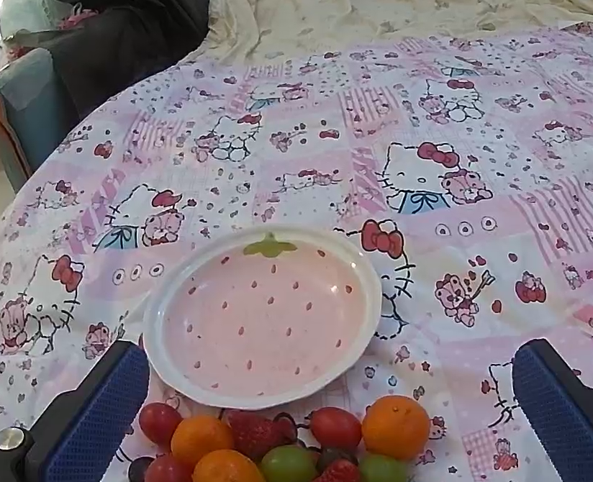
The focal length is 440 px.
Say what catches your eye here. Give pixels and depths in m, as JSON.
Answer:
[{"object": "fruits", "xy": [275, 455], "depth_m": 0.255}, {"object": "empty strawberry plate", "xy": [176, 315], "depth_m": 0.385}]

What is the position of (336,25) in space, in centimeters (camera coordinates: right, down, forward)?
(9.9, -57.0, 107.6)

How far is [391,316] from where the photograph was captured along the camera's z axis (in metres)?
0.354

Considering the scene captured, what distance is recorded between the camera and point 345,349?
1.089ft

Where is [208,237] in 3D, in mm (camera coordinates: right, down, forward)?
(-91, -4, 451)

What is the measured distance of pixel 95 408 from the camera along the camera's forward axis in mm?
89

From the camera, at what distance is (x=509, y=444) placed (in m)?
0.229

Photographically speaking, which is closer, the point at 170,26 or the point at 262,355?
the point at 262,355

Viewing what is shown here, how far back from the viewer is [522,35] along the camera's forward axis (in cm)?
81.2

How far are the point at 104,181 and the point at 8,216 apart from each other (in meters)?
0.144

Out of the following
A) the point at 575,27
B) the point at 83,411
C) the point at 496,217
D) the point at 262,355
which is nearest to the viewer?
the point at 83,411

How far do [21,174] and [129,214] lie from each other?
10.42 inches

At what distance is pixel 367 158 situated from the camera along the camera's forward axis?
1.723ft

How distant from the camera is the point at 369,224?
16.38 inches

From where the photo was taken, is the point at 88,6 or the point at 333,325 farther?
the point at 88,6

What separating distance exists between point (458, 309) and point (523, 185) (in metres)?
0.173

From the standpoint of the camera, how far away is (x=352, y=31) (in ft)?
3.344

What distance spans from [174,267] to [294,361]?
5.84 inches
